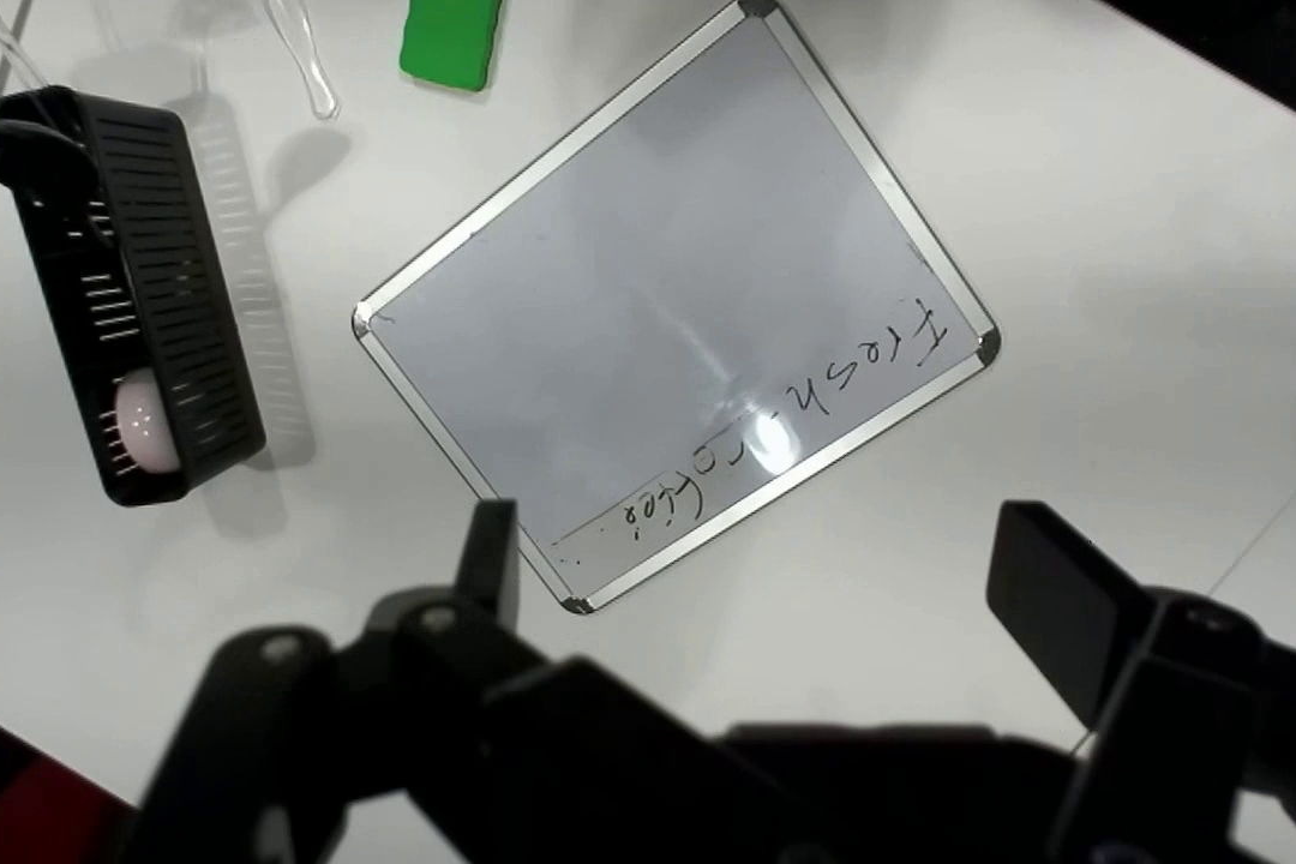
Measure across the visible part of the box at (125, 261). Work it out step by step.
True span ≈ 25.1 cm
Endpoints: (80, 94), (187, 490)
Apparent span = sqrt((187 - 80)^2 + (490 - 94)^2) = 410 px
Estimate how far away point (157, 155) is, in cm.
59.9
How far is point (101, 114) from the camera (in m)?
0.55
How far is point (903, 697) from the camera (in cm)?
64.7
